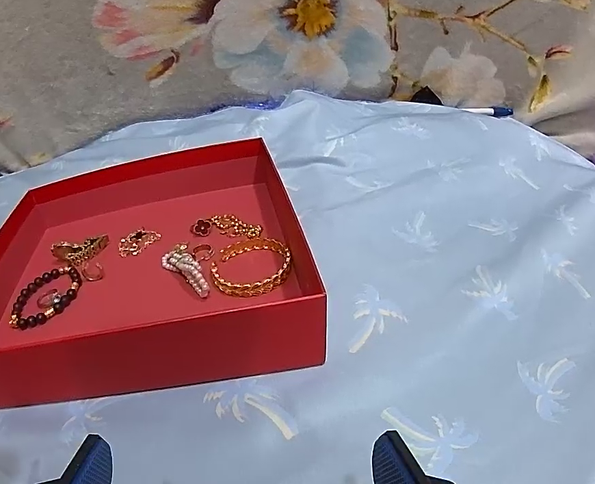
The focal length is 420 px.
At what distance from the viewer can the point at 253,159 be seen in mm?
406

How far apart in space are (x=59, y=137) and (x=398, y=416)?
0.583m

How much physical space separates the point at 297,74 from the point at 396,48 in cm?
13.6

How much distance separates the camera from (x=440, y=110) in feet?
1.670

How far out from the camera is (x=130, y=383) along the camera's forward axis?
0.683ft

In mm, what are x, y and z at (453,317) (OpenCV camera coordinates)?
(99, 44, 254)

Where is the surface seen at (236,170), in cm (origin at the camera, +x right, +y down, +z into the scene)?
(-5.7, -7.1, 41.0)

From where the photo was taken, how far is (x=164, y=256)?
32.0 cm

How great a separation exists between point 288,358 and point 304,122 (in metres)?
0.321

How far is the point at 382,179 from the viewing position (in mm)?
405

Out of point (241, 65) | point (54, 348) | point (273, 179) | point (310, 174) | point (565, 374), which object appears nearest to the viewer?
point (54, 348)

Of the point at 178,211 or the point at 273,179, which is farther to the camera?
the point at 178,211

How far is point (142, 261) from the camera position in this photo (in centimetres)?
32.4

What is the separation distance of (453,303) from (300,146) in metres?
0.252

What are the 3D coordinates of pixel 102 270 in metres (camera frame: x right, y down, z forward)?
(-0.154, 0.019, 0.313)

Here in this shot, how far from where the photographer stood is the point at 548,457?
167 mm

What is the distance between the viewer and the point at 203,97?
548mm

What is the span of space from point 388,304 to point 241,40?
39.4 centimetres

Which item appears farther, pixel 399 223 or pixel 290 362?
pixel 399 223

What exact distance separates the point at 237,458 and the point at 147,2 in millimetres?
504

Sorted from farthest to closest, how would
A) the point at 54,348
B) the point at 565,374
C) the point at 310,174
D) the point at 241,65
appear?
the point at 241,65 > the point at 310,174 > the point at 565,374 > the point at 54,348

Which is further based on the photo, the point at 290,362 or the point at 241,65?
the point at 241,65

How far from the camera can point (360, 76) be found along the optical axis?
1.779 feet
